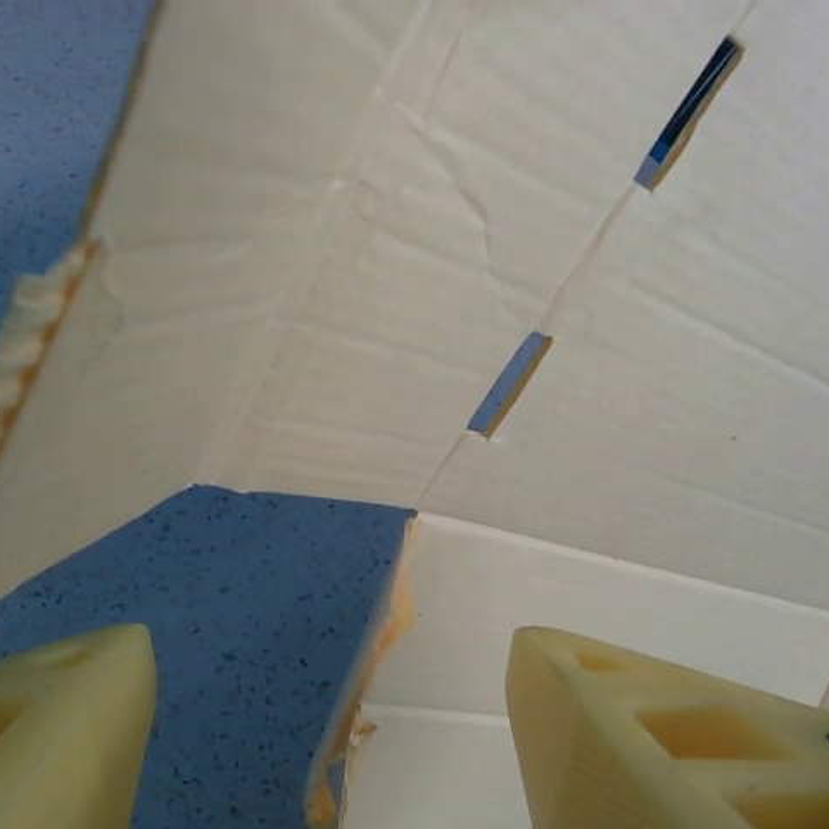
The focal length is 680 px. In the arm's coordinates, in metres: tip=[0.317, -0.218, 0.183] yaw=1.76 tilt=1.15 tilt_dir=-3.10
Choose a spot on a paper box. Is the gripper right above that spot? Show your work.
Paper box: at (365, 727)
Where the gripper would land: (173, 808)
Offset right in the picture ≈ 0.020 m
Offset up in the picture ≈ 0.001 m
Picture right, in the arm's axes = (cos(yaw), sin(yaw)) = (cos(1.76), sin(1.76)) = (-0.188, 0.982)
Picture up, in the arm's axes = (-sin(yaw), cos(yaw)) = (-0.982, -0.188)
Move = offset right × picture right + offset up × picture up = 0.020 × (-0.188, 0.982) + 0.001 × (-0.982, -0.188) = (-0.005, 0.019) m
New position = tip + move = (0.317, -0.218) + (-0.005, 0.019) = (0.312, -0.199) m
Distance to move = √((-0.005)² + 0.019²) = 0.01965 m
Lined up (within 0.02 m)? 0.01965 < 0.02, so yes
